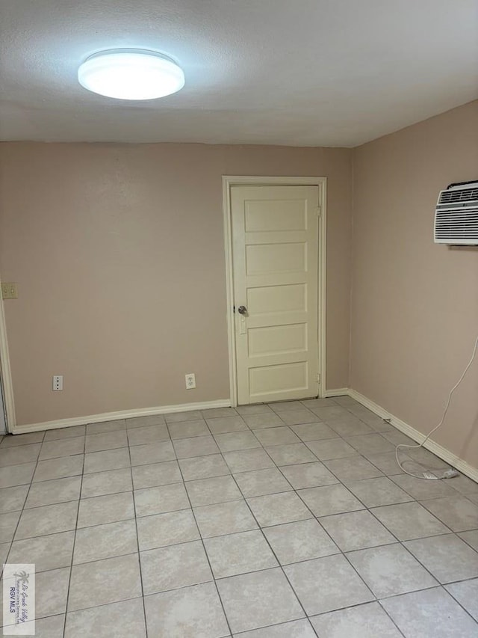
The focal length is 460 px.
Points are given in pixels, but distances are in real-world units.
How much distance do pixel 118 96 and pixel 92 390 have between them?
2430mm

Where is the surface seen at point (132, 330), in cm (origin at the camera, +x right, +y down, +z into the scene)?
(-89, 9, 383)

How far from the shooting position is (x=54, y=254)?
3582 millimetres

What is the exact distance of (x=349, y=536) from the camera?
7.68ft

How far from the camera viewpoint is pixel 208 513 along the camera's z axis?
8.45ft

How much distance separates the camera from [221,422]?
3.83 metres

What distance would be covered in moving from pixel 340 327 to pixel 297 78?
2510 millimetres

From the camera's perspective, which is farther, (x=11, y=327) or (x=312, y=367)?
(x=312, y=367)

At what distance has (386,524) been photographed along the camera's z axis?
7.95ft

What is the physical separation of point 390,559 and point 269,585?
1.97 ft

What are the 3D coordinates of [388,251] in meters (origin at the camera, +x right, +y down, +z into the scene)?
(1.18, -0.53, 3.61)

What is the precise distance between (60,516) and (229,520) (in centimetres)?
96

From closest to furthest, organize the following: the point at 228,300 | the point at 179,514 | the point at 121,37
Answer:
the point at 121,37 → the point at 179,514 → the point at 228,300

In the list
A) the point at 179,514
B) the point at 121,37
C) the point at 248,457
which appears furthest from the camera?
the point at 248,457

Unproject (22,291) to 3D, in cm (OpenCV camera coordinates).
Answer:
(-168, -21, 355)

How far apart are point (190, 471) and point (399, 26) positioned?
8.69 feet

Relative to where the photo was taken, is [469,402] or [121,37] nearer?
[121,37]

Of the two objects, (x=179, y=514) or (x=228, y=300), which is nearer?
(x=179, y=514)

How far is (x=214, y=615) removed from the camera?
188 cm

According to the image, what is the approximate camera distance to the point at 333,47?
1871 millimetres

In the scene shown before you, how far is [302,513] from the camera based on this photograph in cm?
255

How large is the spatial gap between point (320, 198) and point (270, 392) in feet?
5.88

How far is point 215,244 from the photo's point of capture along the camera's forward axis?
388 centimetres
